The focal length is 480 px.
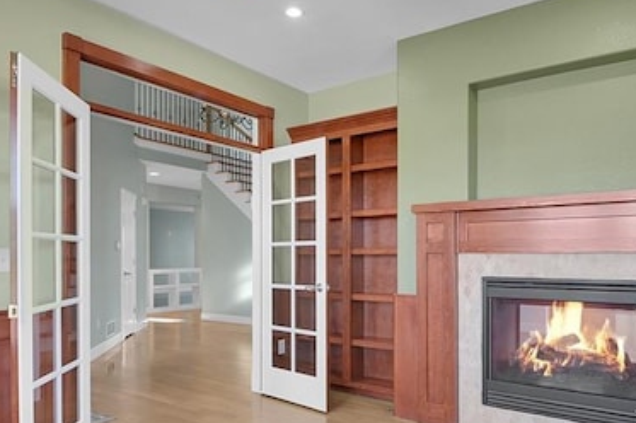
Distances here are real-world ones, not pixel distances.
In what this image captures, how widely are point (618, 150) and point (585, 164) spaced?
194 millimetres

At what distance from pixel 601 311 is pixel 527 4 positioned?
6.62 feet

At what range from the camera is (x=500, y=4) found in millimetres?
3219

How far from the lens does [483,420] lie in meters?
3.04

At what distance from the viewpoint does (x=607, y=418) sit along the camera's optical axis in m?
2.61

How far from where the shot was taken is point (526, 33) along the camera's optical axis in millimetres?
3212

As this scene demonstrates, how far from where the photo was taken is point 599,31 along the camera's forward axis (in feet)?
9.66

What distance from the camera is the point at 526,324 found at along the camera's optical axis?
3.05m

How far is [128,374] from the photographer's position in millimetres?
4835

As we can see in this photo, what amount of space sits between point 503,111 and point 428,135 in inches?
21.4

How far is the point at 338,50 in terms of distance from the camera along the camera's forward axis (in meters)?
3.99

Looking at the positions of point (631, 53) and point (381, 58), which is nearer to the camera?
point (631, 53)

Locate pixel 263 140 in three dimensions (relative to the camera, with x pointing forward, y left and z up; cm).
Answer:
(454, 48, 63)

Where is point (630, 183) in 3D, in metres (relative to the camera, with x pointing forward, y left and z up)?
(2.88, -1.93, 0.17)

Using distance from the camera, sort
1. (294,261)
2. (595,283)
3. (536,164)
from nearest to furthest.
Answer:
(595,283)
(536,164)
(294,261)

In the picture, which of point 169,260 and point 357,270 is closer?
point 357,270

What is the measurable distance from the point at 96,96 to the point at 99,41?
8.93ft

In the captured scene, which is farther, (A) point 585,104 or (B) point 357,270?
(B) point 357,270

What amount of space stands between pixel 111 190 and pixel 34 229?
409cm

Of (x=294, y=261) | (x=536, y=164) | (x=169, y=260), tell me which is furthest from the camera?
(x=169, y=260)

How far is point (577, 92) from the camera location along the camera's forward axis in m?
3.14

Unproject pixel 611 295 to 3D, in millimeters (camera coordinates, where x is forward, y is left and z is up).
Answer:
(2683, -1728, -499)

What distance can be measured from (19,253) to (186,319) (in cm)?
713
